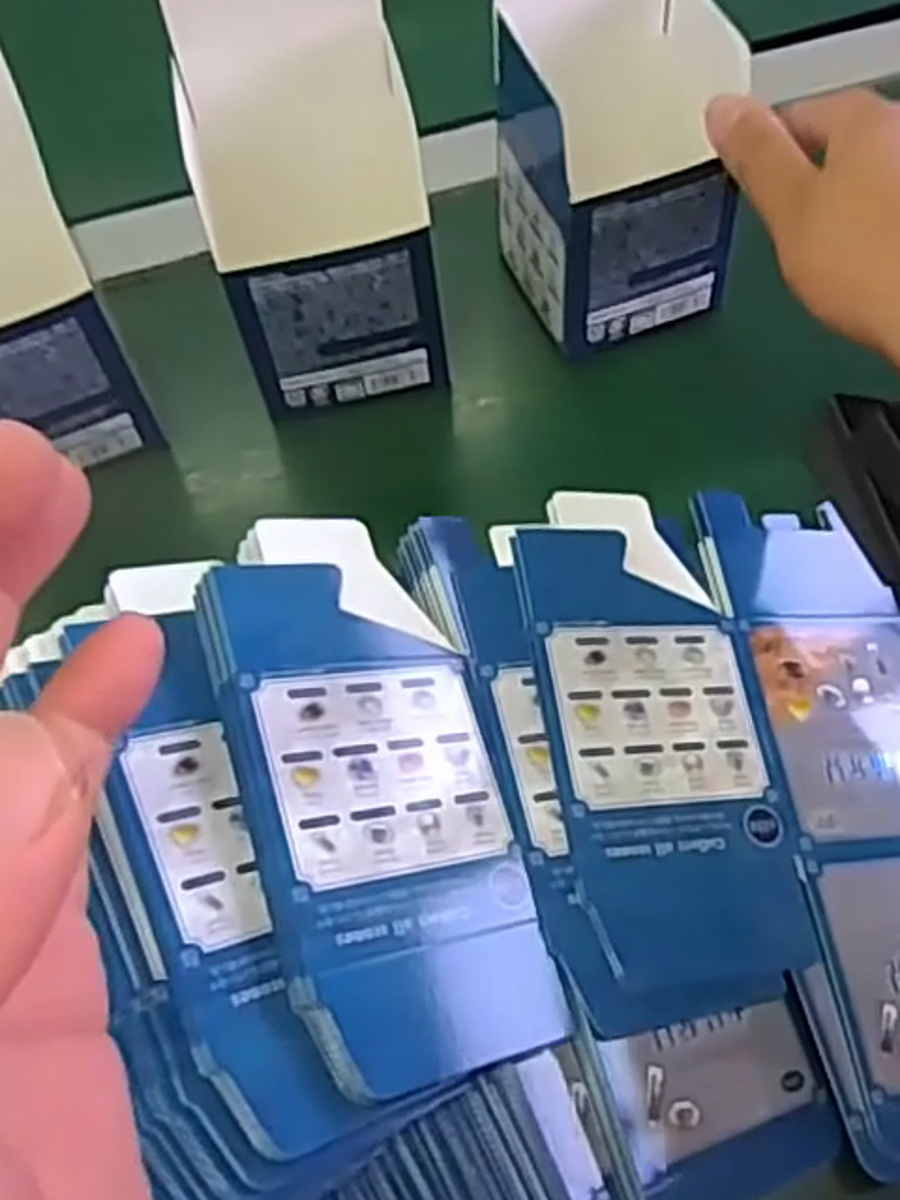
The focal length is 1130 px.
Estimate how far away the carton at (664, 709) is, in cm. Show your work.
Opposite edges: (570, 492), (674, 986)
Actual size ≈ 17.3 cm
Size in the image = √((674 − 570)² + (986 − 492)²) = 505 px
Depth = focal length × actual size / size in the image = 1130 × 17.3 / 505 = 38.7 cm
